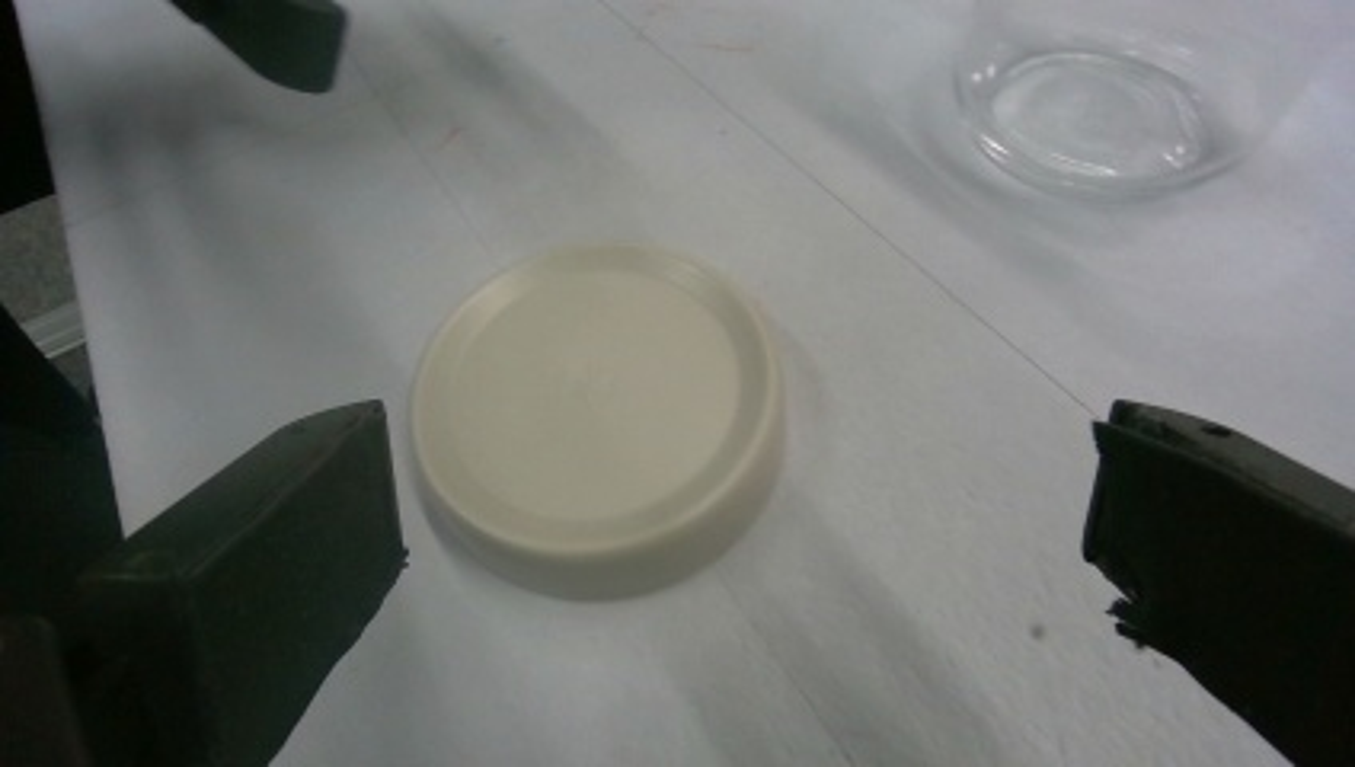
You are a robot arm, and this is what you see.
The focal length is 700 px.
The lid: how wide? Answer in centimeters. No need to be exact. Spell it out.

eight centimetres

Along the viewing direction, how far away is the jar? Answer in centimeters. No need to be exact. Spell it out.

twenty-two centimetres

